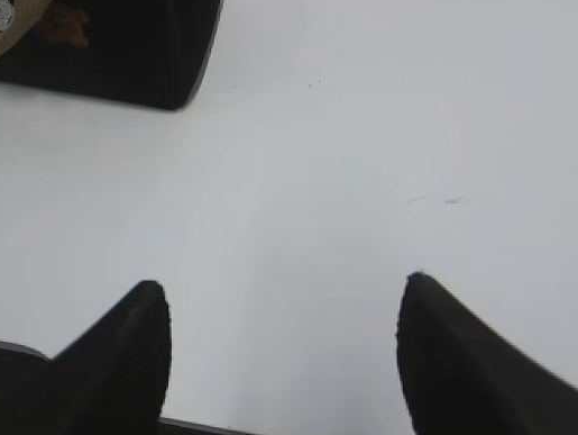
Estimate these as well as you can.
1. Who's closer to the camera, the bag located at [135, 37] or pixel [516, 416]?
Pixel [516, 416]
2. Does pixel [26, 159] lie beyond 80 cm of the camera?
No
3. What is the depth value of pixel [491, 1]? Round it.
52 cm
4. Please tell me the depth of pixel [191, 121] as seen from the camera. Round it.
43 cm
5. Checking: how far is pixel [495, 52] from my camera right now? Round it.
48 cm
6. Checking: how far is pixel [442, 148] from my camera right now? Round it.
43 cm
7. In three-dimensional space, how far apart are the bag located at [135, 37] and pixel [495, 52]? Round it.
31 cm
